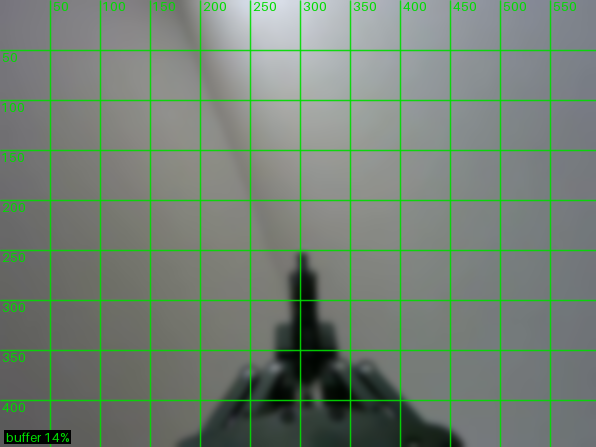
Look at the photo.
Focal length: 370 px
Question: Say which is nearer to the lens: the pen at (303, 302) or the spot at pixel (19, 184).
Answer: pen at (303, 302)

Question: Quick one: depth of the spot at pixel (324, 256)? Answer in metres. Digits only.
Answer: 0.653

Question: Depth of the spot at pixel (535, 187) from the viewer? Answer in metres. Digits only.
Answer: 0.301

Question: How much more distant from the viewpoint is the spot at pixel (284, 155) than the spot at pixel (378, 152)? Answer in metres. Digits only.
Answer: 0.213

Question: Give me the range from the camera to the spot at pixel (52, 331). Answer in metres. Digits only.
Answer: 0.645

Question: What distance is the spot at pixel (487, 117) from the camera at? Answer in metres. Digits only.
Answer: 0.322

